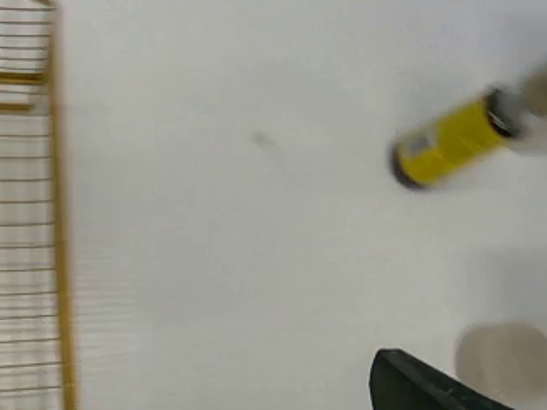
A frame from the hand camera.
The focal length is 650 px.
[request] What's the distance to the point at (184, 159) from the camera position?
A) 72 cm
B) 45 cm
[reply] B)
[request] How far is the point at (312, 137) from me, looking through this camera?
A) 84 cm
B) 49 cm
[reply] B)
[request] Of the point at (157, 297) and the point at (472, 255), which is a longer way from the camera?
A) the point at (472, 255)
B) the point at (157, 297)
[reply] A)
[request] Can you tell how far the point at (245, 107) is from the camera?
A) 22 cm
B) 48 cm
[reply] B)
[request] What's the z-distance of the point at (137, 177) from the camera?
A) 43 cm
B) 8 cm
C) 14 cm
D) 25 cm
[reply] A)
